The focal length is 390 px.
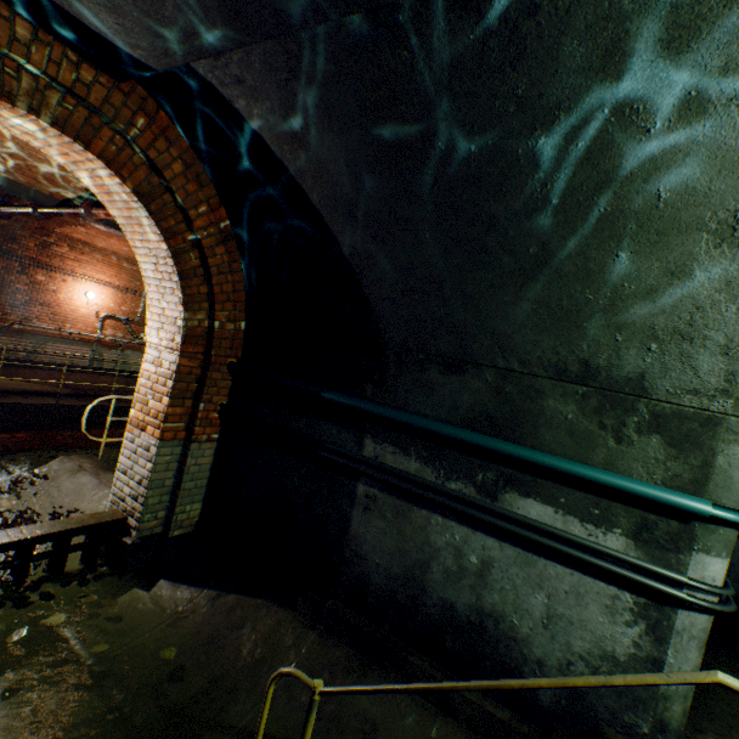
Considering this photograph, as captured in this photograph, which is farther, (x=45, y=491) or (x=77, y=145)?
(x=45, y=491)

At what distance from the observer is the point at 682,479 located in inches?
100

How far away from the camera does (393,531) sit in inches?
141

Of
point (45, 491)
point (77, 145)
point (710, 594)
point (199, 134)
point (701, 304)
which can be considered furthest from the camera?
point (45, 491)

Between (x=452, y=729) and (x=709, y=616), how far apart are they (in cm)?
197

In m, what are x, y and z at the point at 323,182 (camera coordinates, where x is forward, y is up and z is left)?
(3.27, 1.57, 0.38)

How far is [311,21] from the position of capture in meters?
2.09

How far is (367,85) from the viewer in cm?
245

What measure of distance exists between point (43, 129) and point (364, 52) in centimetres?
264

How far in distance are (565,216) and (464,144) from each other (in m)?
0.80

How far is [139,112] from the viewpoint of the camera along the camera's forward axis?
3.30 metres

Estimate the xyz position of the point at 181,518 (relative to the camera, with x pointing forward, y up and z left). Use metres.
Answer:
(4.57, -1.72, 2.17)

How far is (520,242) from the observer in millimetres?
2718

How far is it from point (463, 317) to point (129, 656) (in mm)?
4012

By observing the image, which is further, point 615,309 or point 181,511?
point 181,511

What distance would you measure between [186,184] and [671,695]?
5.54m

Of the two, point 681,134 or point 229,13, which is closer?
point 681,134

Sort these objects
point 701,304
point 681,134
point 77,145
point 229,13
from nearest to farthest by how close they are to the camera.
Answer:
1. point 681,134
2. point 229,13
3. point 701,304
4. point 77,145

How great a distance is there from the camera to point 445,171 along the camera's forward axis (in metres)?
2.68

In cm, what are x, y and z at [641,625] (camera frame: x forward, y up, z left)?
(261, -173, -184)

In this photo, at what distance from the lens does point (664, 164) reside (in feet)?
6.72

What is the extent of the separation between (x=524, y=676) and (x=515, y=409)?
2001 millimetres

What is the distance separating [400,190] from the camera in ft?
9.69
